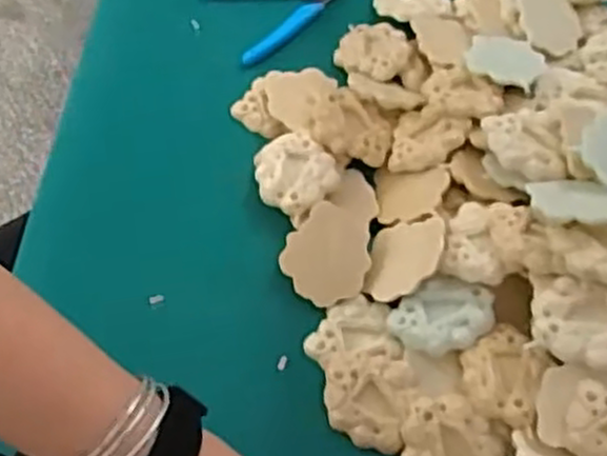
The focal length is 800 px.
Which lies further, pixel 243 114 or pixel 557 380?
pixel 243 114

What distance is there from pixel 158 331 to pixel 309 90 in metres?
0.21

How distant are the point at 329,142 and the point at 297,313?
127mm

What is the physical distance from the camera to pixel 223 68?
0.63 m

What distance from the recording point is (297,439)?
0.50 meters

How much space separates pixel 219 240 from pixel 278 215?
45 millimetres

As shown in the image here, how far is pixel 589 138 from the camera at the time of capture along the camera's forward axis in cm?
51.8

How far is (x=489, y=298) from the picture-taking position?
1.700 feet

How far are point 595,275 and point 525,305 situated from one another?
0.191 ft

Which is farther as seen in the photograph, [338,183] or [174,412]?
[338,183]

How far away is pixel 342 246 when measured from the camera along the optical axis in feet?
1.79

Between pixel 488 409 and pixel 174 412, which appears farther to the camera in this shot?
pixel 488 409

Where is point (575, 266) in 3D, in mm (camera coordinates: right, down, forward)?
(159, 23, 480)

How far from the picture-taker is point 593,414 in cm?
45.8

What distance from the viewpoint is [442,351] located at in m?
0.51

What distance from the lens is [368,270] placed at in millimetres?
541

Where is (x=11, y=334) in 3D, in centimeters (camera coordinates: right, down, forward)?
(-11.8, 4.3, 31.7)

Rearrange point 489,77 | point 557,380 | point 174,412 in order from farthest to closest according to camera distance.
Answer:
point 489,77 → point 557,380 → point 174,412

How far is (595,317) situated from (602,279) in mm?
22

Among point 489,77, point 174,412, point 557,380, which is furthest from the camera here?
point 489,77

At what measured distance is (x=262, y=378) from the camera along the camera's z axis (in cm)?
51.5

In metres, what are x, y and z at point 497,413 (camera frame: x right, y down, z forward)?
(0.113, 0.109, 0.482)
